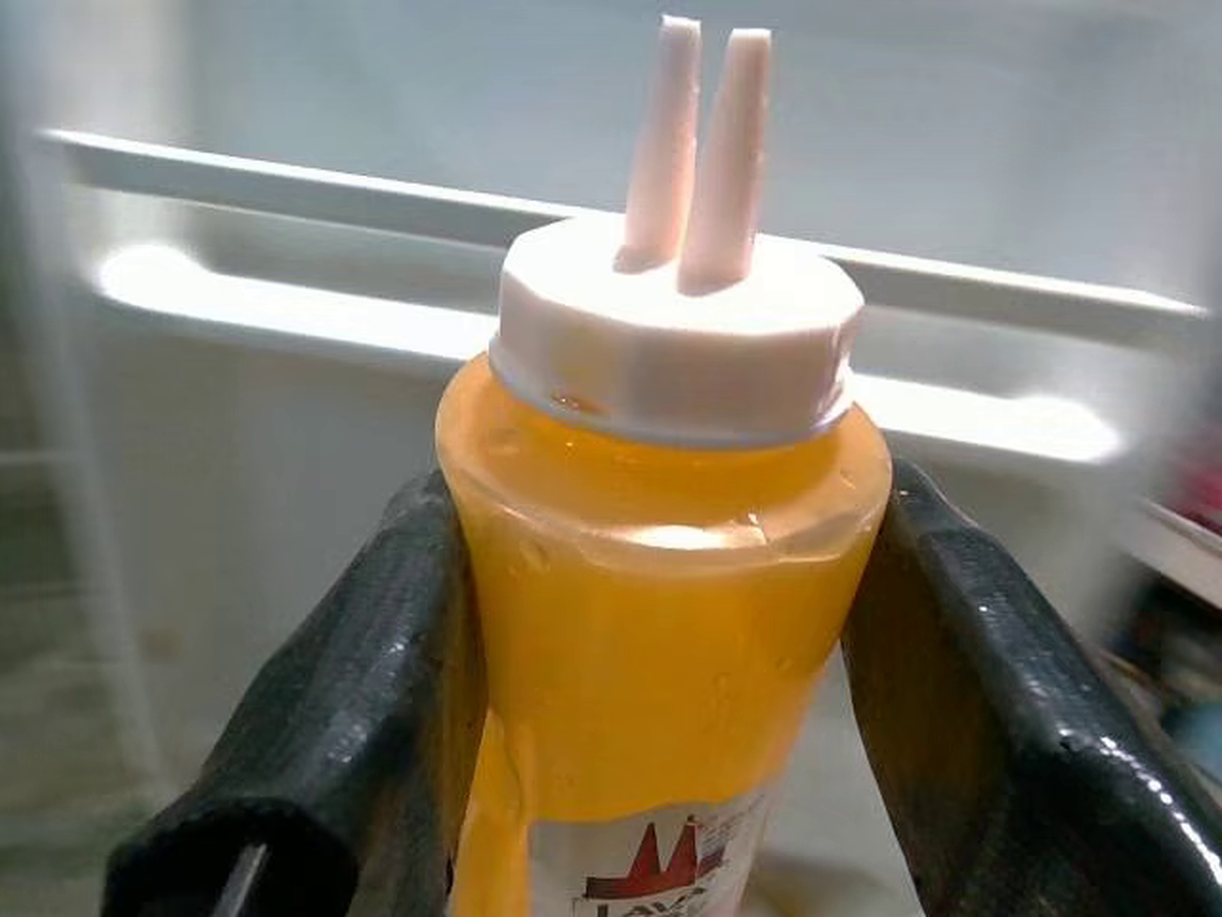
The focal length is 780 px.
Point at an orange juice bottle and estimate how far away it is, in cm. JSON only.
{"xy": [669, 472], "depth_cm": 6.6}
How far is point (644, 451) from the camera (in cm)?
6.6
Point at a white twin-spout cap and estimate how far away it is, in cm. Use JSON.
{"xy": [659, 323], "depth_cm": 6.0}
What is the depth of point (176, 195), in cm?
24.0
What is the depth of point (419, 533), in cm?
6.9
